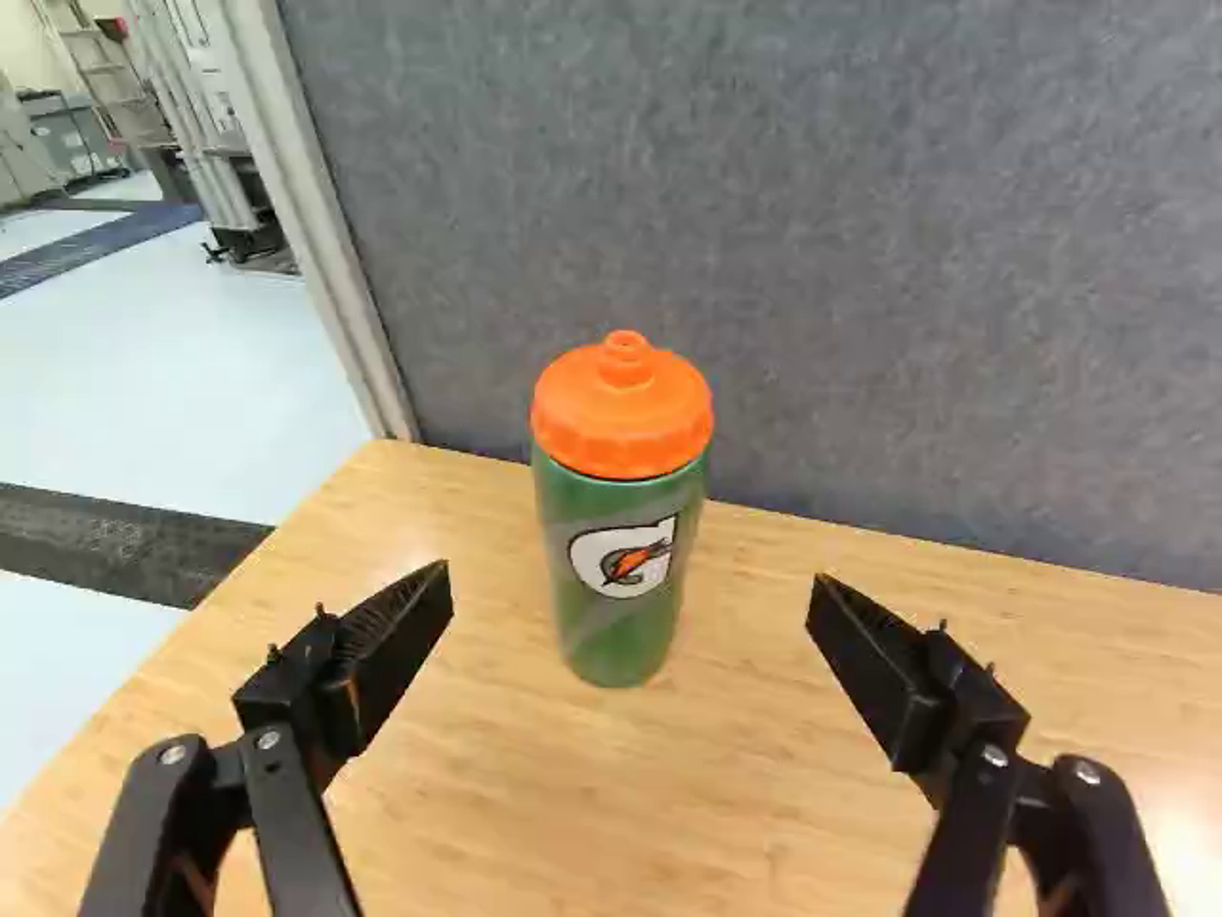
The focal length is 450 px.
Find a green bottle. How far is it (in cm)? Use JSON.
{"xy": [621, 411], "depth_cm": 15.8}
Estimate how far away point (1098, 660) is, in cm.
30.9
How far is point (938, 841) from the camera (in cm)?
8.6
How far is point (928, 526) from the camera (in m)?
0.403
